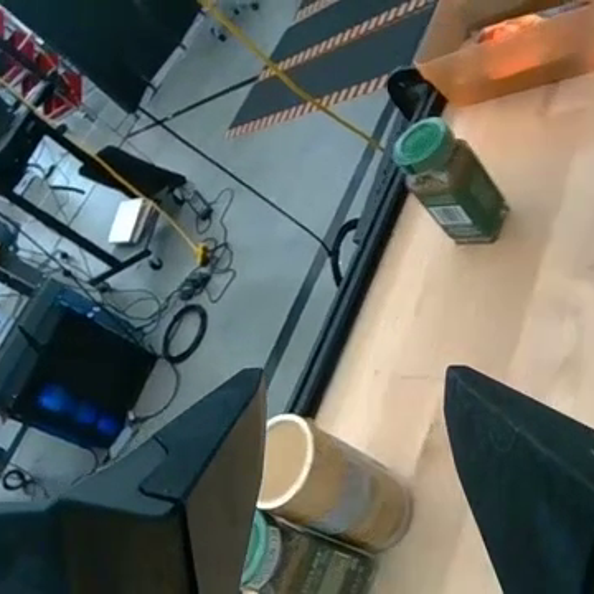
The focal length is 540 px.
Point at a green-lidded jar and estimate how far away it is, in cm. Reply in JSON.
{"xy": [451, 183], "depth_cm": 39.9}
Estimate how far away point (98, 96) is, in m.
4.885
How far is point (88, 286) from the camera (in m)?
3.295
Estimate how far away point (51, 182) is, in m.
3.526
